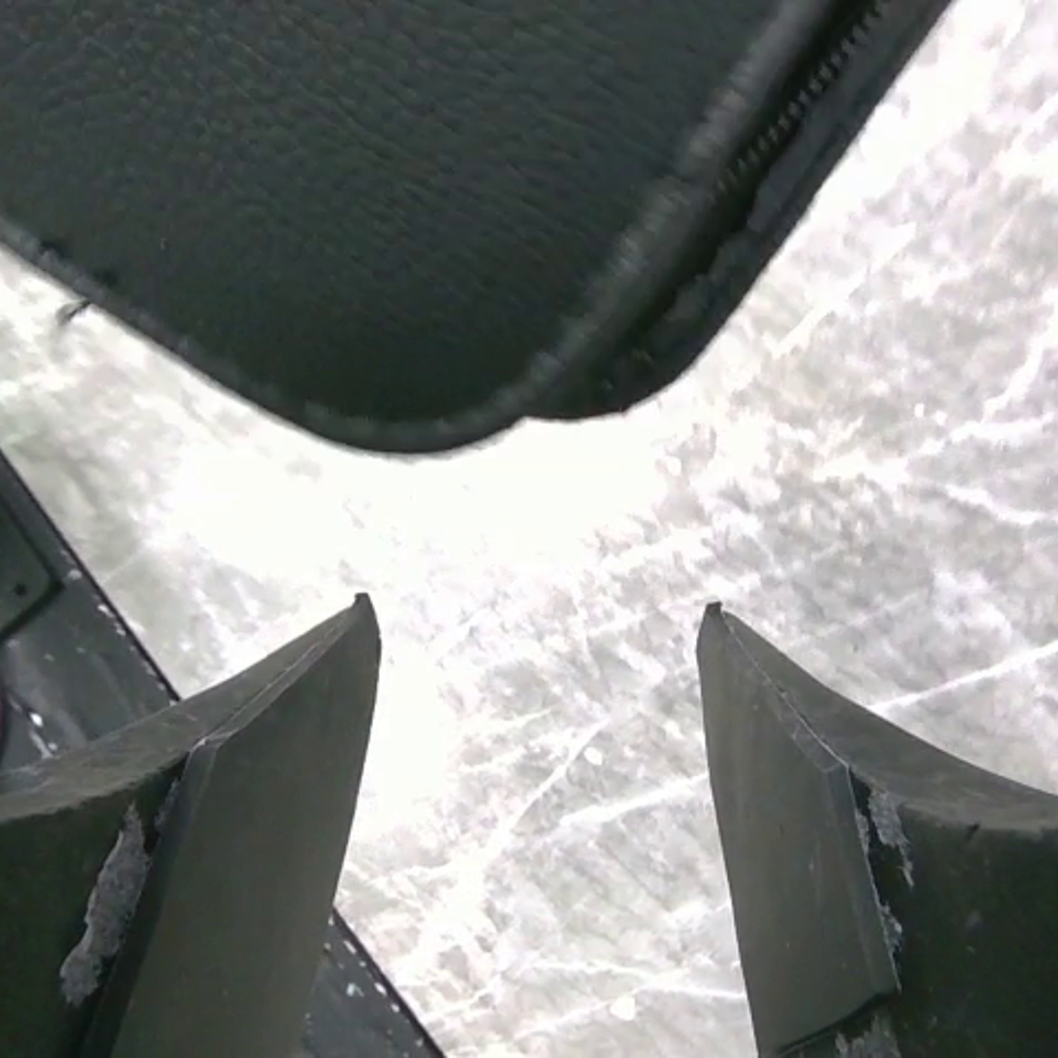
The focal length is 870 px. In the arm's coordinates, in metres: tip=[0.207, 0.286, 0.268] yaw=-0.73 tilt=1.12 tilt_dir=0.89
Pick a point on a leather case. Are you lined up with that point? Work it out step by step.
Leather case: at (424, 225)
Going straight down, the gripper lands at: (621, 700)
Gap right in the image ≈ 0.000 m
Gap up in the image ≈ 0.031 m
Image right, in the arm's axes = (cos(yaw), sin(yaw)) = (cos(-0.73), sin(-0.73)) = (0.745, -0.667)
Image up, in the arm's axes = (-sin(yaw), cos(yaw)) = (0.667, 0.745)
Move = gap right * image right + gap up * image up = 0.000 * (0.745, -0.667) + 0.031 * (0.667, 0.745) = (0.021, 0.023) m
New position = tip + move = (0.207, 0.286) + (0.021, 0.023) = (0.228, 0.309) m
Length of the move = sqrt(0.021^2 + 0.023^2) = 0.031 m
Lined up (within 0.02 m)? 0.031 >= 0.02, so no
